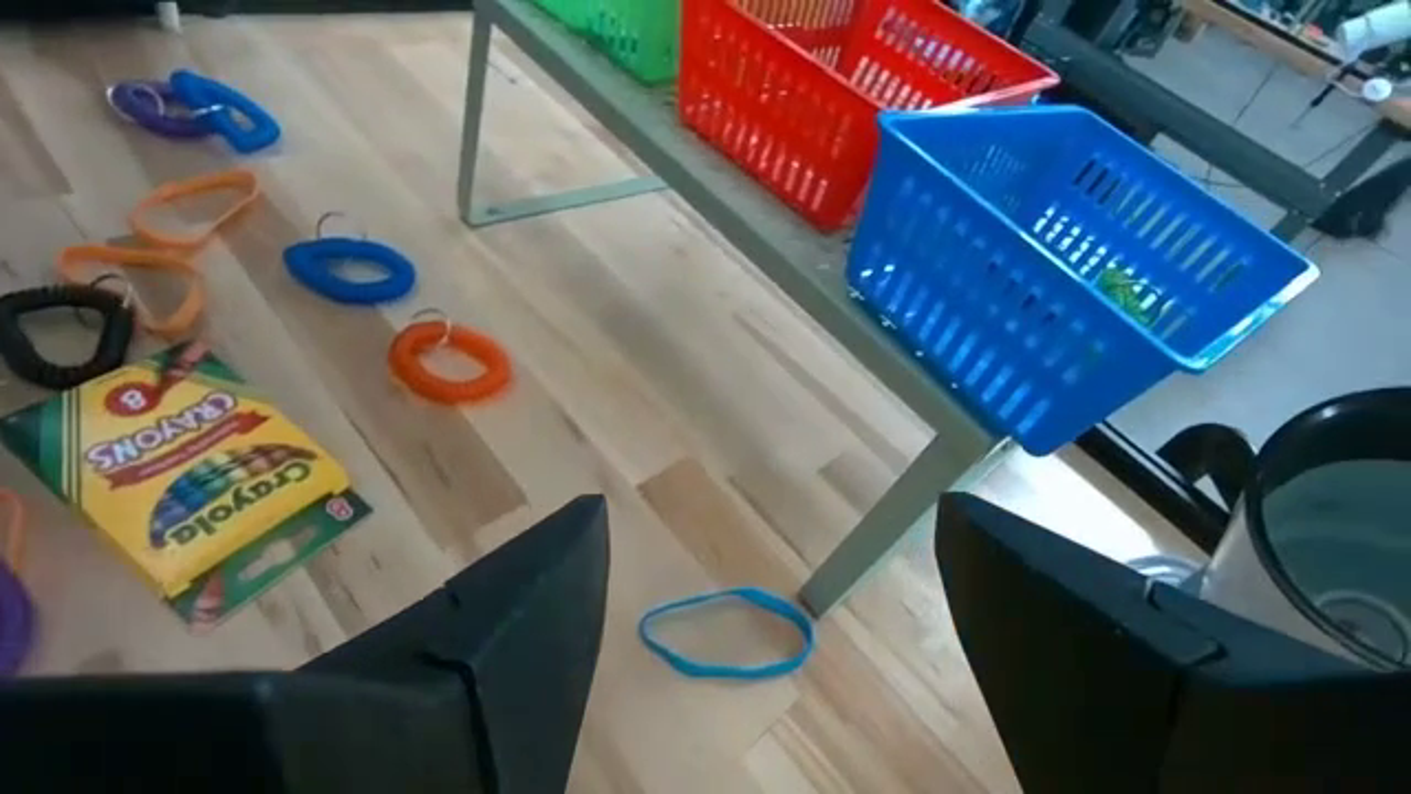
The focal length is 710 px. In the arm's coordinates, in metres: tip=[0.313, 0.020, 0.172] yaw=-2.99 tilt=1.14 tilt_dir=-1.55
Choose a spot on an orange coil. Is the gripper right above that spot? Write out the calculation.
Orange coil: pixel (453, 362)
Spot straight below the gripper: below the image
Error right in the image ≈ -0.099 m
Error up in the image ≈ 0.196 m
Image right, in the arm's axes = (cos(yaw), sin(yaw)) = (cos(-2.99), sin(-2.99)) = (-0.989, -0.151)
Image up, in the arm's axes = (-sin(yaw), cos(yaw)) = (0.151, -0.989)
Move = error right × image right + error up × image up = -0.099 × (-0.989, -0.151) + 0.196 × (0.151, -0.989) = (0.128, -0.179) m
Target = tip + move = (0.313, 0.020) + (0.128, -0.179) = (0.441, -0.159) m
Length of the move = √(0.128² + (-0.179)²) = 0.220 m
Lined up (within 0.02 m)? 0.220 ≥ 0.02, so no
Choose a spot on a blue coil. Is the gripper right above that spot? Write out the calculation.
Blue coil: pixel (349, 270)
Spot straight below the gripper: below the image
Error right in the image ≈ -0.165 m
Error up in the image ≈ 0.245 m
Image right, in the arm's axes = (cos(yaw), sin(yaw)) = (cos(-2.99), sin(-2.99)) = (-0.989, -0.151)
Image up, in the arm's axes = (-sin(yaw), cos(yaw)) = (0.151, -0.989)
Move = error right × image right + error up × image up = -0.165 × (-0.989, -0.151) + 0.245 × (0.151, -0.989) = (0.200, -0.217) m
Target = tip + move = (0.313, 0.020) + (0.200, -0.217) = (0.513, -0.197) m
Length of the move = √(0.200² + (-0.217)²) = 0.295 m
Lined up (within 0.02 m)? 0.295 ≥ 0.02, so no
